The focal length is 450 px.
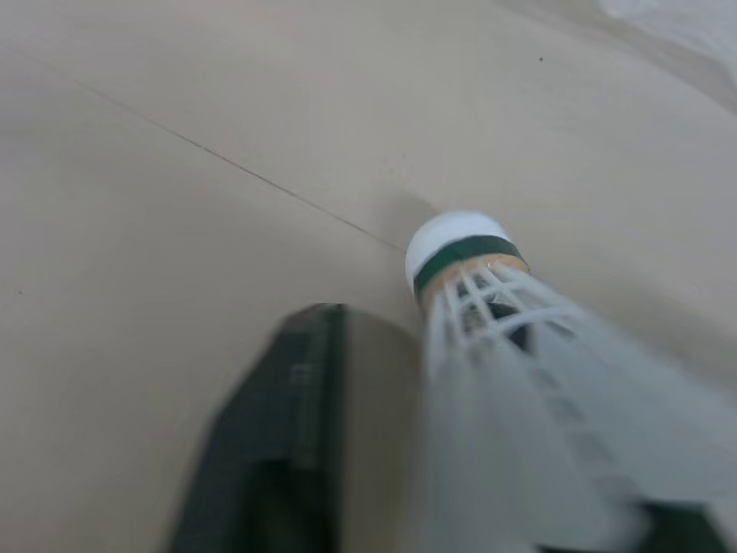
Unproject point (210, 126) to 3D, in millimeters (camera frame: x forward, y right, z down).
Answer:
(121, -42, -40)

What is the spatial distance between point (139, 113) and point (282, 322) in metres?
0.072

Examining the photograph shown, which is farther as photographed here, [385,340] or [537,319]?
[385,340]

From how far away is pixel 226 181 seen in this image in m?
0.114

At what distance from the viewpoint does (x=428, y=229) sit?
0.100 meters

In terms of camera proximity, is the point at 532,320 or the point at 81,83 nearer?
the point at 532,320

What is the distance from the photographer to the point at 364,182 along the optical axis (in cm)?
12.1

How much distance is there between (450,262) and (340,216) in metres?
0.035

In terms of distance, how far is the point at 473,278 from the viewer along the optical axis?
8.8 cm

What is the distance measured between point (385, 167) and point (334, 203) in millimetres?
19

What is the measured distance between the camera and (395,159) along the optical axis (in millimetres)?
127

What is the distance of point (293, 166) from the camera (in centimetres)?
11.9

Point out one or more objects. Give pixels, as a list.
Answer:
- white shuttlecock (506,346)

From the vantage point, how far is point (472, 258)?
9.3cm

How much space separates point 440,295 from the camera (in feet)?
0.287

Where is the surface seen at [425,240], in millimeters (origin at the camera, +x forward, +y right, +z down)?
(98, 12, -8)

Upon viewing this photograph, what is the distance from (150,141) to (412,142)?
0.232 ft
